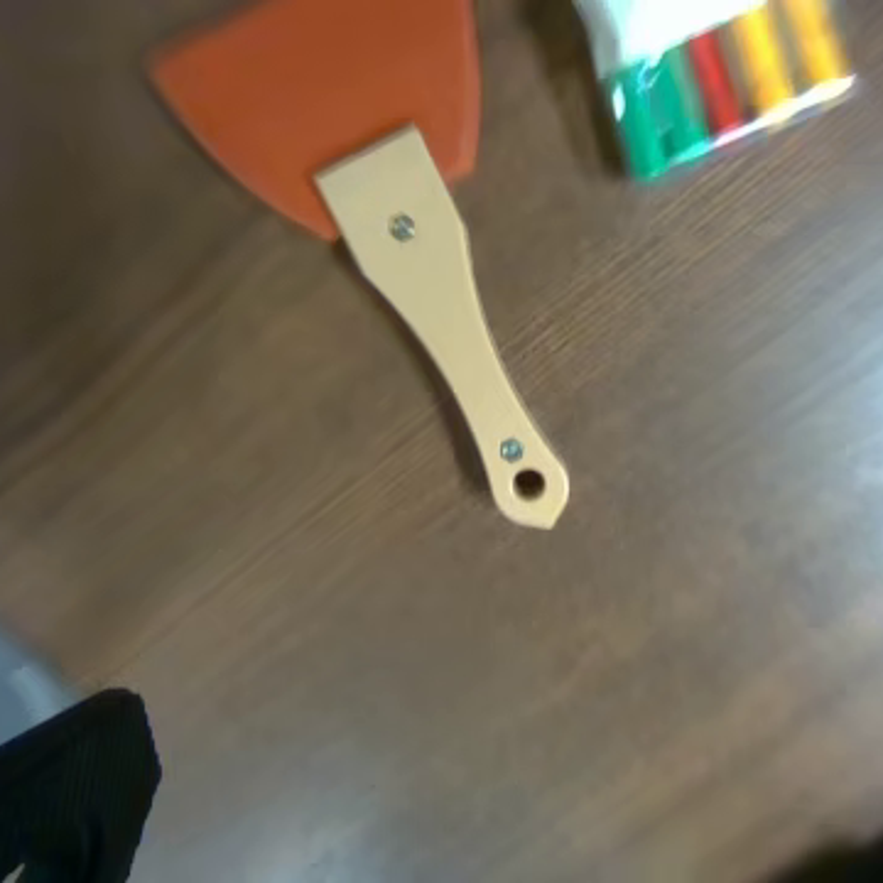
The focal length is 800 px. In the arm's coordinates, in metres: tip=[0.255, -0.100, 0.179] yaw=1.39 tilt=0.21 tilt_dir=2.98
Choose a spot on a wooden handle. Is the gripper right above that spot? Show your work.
Wooden handle: pixel (381, 187)
Spot straight below the gripper: (529, 439)
Offset right in the image: about -0.044 m
Offset up in the image: about 0.076 m
Image right, in the arm's axes = (cos(yaw), sin(yaw)) = (cos(1.39), sin(1.39)) = (0.180, 0.984)
Image up, in the arm's axes = (-sin(yaw), cos(yaw)) = (-0.984, 0.180)
Move = offset right * image right + offset up * image up = -0.044 * (0.180, 0.984) + 0.076 * (-0.984, 0.180) = (-0.083, -0.030) m
Goal = tip + move = (0.255, -0.100) + (-0.083, -0.030) = (0.172, -0.130) m
Distance to move = sqrt((-0.083)^2 + (-0.030)^2) = 0.088 m
Lined up (within 0.02 m)? 0.088 >= 0.02, so no
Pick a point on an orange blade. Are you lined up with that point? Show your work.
Orange blade: pixel (300, 82)
Spot straight below the gripper: (529, 439)
Offset right in the image: about -0.068 m
Offset up in the image: about 0.107 m
Image right, in the arm's axes = (cos(yaw), sin(yaw)) = (cos(1.39), sin(1.39)) = (0.180, 0.984)
Image up, in the arm's axes = (-sin(yaw), cos(yaw)) = (-0.984, 0.180)
Move = offset right * image right + offset up * image up = -0.068 * (0.180, 0.984) + 0.107 * (-0.984, 0.180) = (-0.118, -0.048) m
Goal = tip + move = (0.255, -0.100) + (-0.118, -0.048) = (0.137, -0.148) m
Distance to move = sqrt((-0.118)^2 + (-0.048)^2) = 0.127 m
Lined up (within 0.02 m)? 0.127 >= 0.02, so no
